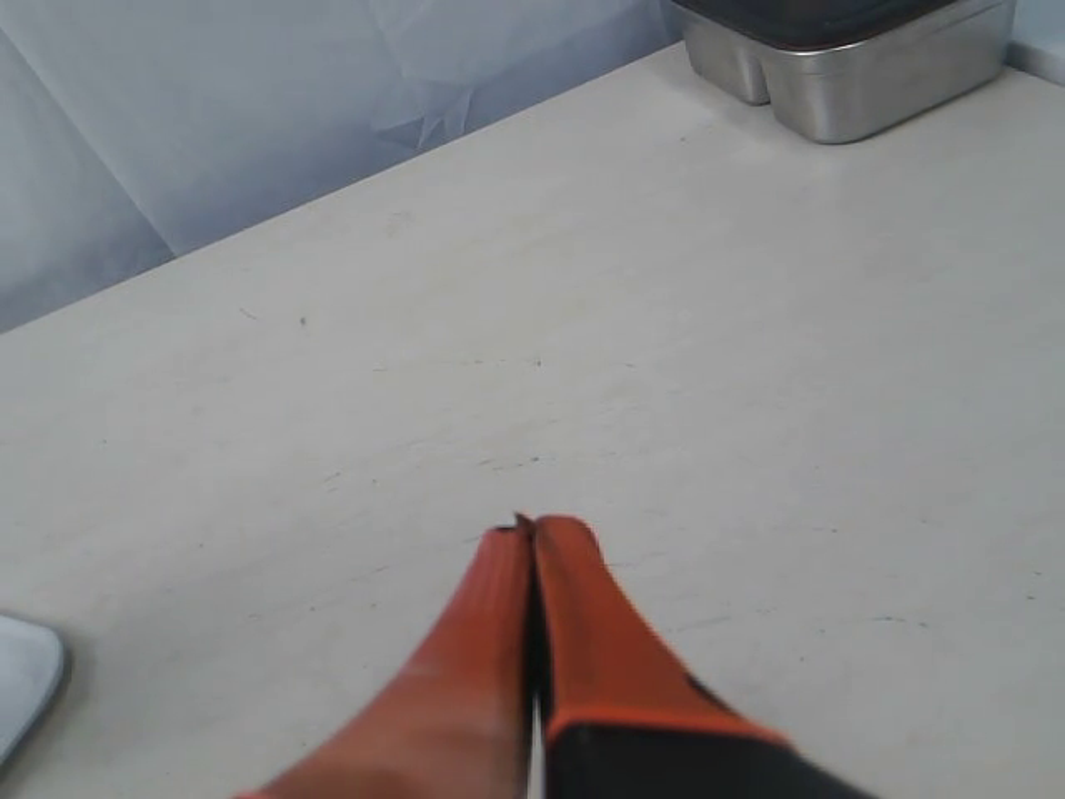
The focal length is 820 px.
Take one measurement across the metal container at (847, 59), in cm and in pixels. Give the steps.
True size: about 20.0 cm
Edges: (696, 72), (999, 72)
Size in the image = 999 - 696 = 303 px
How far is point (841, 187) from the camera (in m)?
0.44
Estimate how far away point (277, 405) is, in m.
0.46
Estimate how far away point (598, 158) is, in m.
0.56
